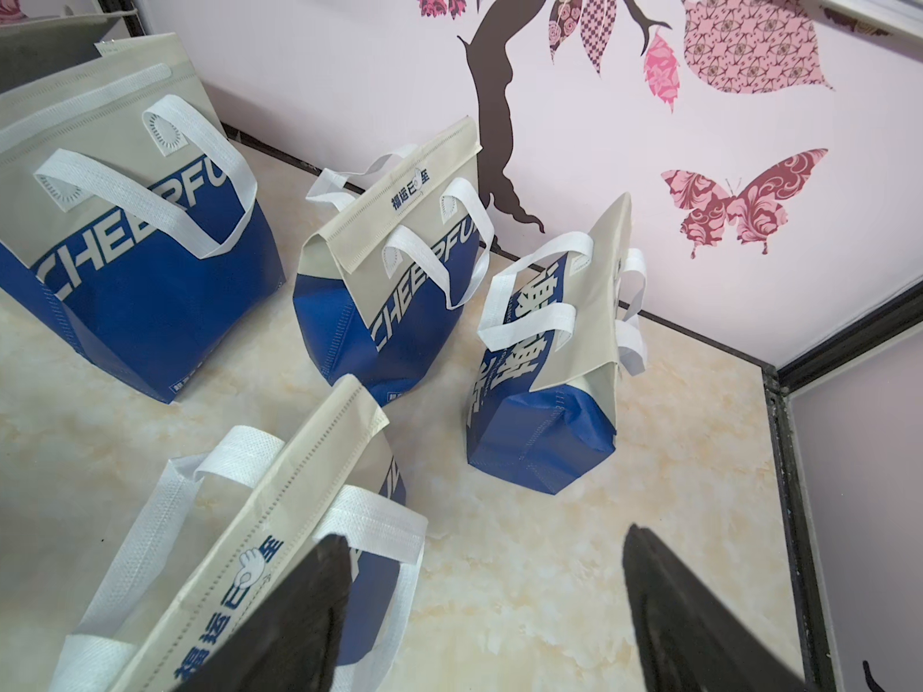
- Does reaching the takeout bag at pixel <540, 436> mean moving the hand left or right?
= right
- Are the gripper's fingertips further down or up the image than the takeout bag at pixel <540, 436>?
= down
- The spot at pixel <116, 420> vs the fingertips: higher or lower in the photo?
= higher
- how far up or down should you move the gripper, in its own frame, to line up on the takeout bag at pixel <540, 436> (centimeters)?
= down 16
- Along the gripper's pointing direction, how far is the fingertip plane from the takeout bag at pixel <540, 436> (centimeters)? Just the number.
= 23
